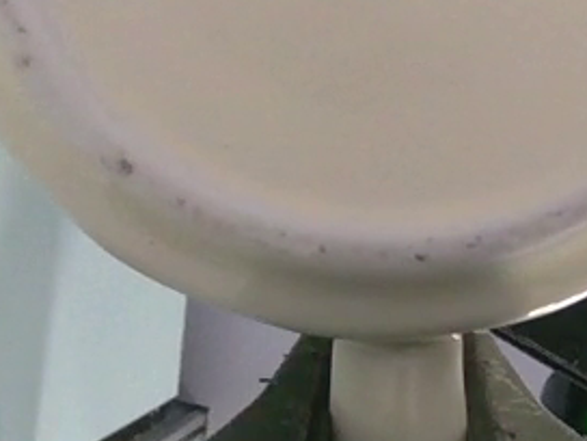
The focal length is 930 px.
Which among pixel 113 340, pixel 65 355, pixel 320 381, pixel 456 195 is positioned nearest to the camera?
pixel 456 195

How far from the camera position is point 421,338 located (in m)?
0.097

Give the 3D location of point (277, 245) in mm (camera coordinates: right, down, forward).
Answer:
(-1, 2, 92)

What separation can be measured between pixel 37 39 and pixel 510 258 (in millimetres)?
52

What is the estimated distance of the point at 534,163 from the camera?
0.092 meters

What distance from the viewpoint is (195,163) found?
95 millimetres

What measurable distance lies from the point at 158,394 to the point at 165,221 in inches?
27.26

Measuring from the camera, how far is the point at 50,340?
0.610 meters

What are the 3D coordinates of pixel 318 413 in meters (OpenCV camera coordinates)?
(0.003, 0.022, 0.108)

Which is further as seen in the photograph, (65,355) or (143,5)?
(65,355)

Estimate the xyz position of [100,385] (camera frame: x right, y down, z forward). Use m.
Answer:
(-0.133, 0.117, 0.676)

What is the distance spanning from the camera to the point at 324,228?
0.092 meters

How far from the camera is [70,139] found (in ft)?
0.313

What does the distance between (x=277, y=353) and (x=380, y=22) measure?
726 mm

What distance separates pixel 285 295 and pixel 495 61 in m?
0.032

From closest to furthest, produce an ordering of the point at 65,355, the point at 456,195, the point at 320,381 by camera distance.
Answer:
the point at 456,195 < the point at 320,381 < the point at 65,355

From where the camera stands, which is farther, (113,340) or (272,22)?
(113,340)

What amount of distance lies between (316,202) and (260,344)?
73.1 cm

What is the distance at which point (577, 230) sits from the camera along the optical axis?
0.295 ft

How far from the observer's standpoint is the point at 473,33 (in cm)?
9.6

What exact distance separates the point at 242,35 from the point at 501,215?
0.033 metres

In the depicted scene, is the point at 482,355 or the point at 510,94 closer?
the point at 510,94

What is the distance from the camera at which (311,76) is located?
97 millimetres
